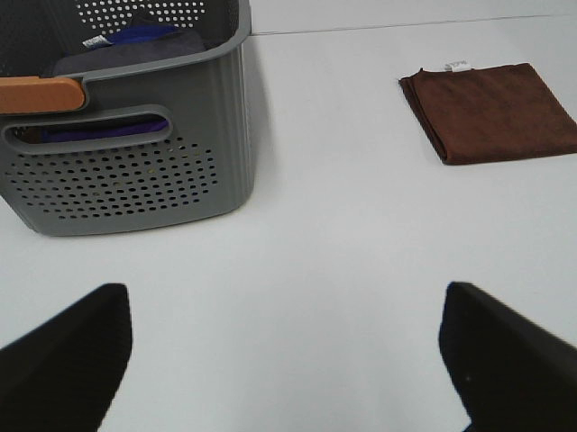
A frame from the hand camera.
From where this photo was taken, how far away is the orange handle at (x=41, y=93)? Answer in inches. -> 11.3 in, roughly.
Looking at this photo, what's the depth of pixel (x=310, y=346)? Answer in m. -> About 0.357 m.
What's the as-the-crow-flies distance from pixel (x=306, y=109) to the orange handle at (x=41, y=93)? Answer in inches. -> I get 12.5 in.
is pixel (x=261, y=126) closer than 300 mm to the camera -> no
